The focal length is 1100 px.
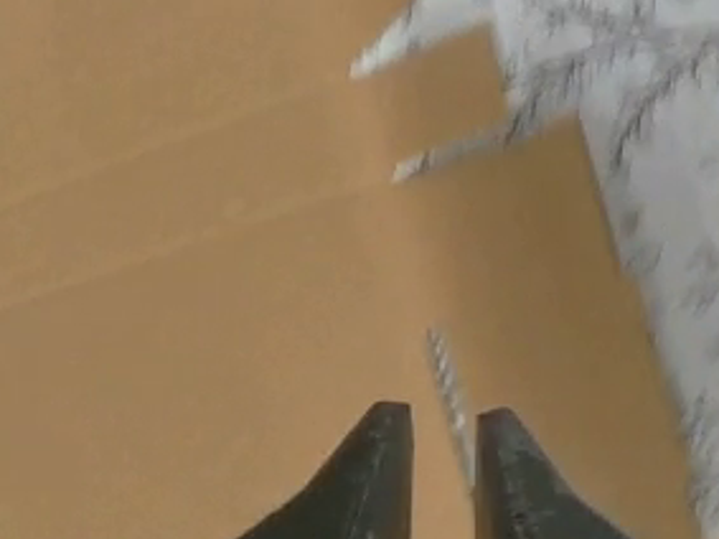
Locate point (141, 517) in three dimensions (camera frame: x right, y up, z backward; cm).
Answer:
(-6.2, -7.1, -32.0)

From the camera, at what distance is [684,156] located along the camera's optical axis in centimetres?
26.4

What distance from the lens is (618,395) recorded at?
0.890 feet

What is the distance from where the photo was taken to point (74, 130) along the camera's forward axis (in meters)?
0.320

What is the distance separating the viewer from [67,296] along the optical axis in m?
0.325

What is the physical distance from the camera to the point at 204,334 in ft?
1.016

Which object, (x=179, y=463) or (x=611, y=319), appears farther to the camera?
(x=179, y=463)

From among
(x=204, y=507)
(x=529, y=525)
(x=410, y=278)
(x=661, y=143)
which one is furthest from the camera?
(x=204, y=507)

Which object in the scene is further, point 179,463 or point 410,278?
point 179,463

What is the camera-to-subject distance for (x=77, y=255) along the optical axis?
32.3 centimetres

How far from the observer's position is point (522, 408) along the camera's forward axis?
0.909 ft

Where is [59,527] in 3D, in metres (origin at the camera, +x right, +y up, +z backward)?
(-0.088, -0.076, -0.330)

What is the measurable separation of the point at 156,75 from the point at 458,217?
3.72 inches

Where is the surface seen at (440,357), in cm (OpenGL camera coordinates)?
(2.2, -2.3, -28.5)

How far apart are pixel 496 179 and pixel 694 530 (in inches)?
4.00

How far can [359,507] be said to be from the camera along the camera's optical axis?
0.103m

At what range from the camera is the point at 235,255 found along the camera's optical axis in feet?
1.002

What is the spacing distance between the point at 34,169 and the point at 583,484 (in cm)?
17.9

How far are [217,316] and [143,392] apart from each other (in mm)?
33

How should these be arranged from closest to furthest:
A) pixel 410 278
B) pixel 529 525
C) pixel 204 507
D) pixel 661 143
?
pixel 529 525
pixel 661 143
pixel 410 278
pixel 204 507

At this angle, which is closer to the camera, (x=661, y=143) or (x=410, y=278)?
(x=661, y=143)

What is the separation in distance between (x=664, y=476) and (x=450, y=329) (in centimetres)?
6.6

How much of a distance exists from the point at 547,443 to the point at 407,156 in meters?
0.082
